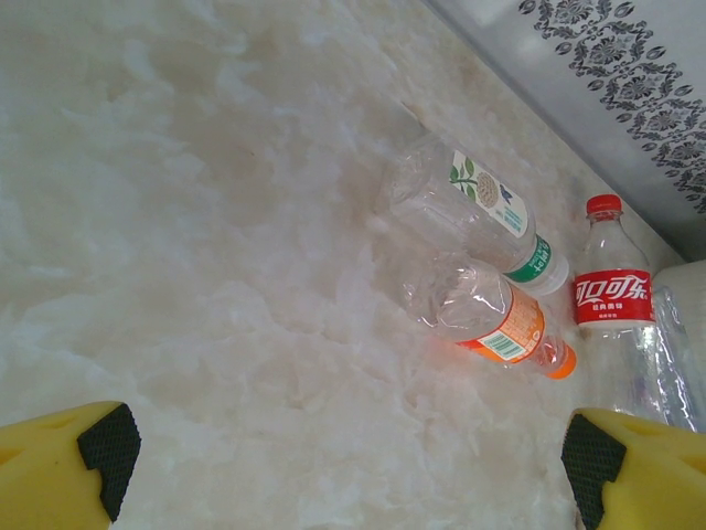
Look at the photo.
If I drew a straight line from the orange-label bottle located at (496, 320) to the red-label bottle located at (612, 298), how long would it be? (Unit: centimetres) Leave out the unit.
18.3
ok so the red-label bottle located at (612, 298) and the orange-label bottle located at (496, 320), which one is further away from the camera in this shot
red-label bottle
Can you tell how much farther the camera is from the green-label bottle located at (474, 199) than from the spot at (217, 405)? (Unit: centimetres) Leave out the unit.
5.3
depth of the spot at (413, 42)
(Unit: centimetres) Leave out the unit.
36.3
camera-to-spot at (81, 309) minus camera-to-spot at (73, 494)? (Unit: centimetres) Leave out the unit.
12.1
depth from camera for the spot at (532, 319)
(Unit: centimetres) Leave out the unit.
28.1
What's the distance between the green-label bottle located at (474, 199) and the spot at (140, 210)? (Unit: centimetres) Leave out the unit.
19.3
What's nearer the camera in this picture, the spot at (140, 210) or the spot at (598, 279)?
spot at (140, 210)
